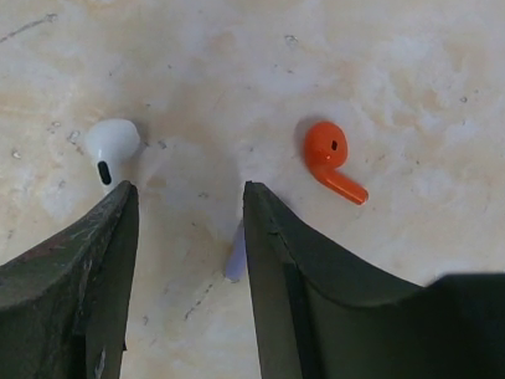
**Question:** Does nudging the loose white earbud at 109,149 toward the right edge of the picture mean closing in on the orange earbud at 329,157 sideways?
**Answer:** yes

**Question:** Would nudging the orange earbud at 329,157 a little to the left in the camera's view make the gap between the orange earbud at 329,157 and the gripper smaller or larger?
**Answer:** smaller

